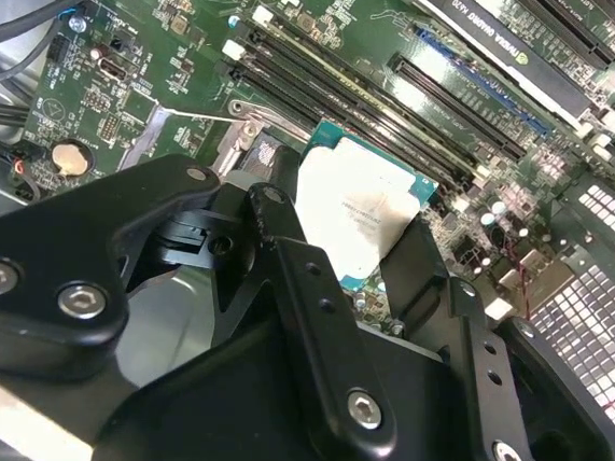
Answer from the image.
Estimate, in the real 3D scene, the distance from the spot at pixel (220, 157) to the spot at pixel (136, 158). Approx. 6 centimetres
What's the straight distance from the spot at pixel (347, 84) over to the spot at pixel (248, 274)? Approx. 16 centimetres
Can you tell how far the spot at pixel (347, 84) is from the camera? Approx. 23 centimetres
Of the spot at pixel (584, 295) and the spot at pixel (494, 338), which one is farther from the camera? The spot at pixel (584, 295)
Could you estimate how far the spot at pixel (152, 223) is from the camera? Approx. 9 centimetres
Figure out the depth difference between the spot at pixel (136, 158) and the closer spot at pixel (248, 274) Approx. 9 centimetres
What distance is the spot at pixel (220, 157) from the camera at? Approx. 24 centimetres
